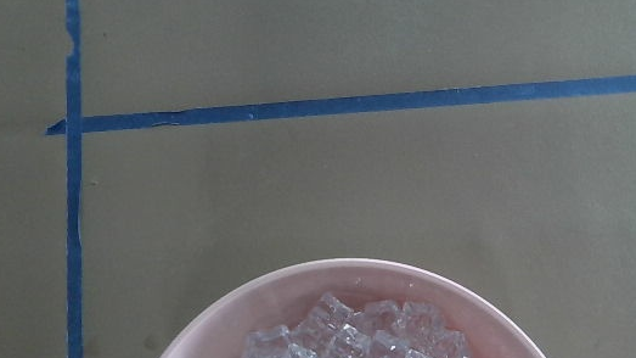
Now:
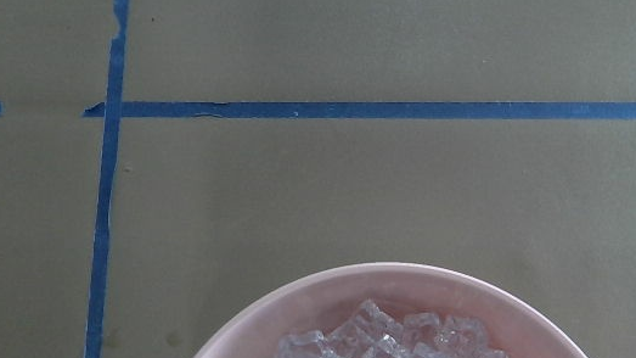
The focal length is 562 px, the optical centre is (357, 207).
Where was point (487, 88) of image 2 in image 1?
[434, 76]
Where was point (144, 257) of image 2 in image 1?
[116, 266]
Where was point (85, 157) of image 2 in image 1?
[51, 174]
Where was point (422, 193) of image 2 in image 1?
[378, 184]
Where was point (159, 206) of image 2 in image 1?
[127, 216]
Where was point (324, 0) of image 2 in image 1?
[270, 2]
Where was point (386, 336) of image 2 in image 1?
[346, 326]
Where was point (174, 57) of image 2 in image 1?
[129, 70]
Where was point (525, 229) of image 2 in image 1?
[480, 211]
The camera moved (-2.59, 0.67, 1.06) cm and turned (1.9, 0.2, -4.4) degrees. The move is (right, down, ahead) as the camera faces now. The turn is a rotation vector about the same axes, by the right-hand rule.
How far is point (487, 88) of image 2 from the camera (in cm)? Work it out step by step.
In image 1: (434, 76)
Lens distortion: small
Corrected for the turn = (434, 76) rotated by (-1.9, -0.2, 4.4) degrees = (441, 102)
Disparity in x = 441 - 487 = -46 px
Pixels from centre = 441 - 357 = 84 px
Depth = (focal length * move right - pixels from centre * move ahead) / disparity = (562 * (-2.59) - 84 * 1.06) / (-46) = (-1455.58 - 89.04) / (-46) = -1544.62 / (-46) = 33.6 cm
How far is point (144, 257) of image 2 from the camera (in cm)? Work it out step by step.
In image 1: (116, 266)
Lens distortion: small
Corrected for the turn = (116, 266) rotated by (-1.9, -0.2, 4.4) degrees = (108, 266)
Disparity in x = 108 - 144 = -36 px
Pixels from centre = 108 - 357 = -249 px
Depth = (focal length * move right - pixels from centre * move ahead) / disparity = (562 * (-2.59) - (-249) * 1.06) / (-36) = (-1455.58 - (-263.94)) / (-36) = -1191.64 / (-36) = 33.1 cm
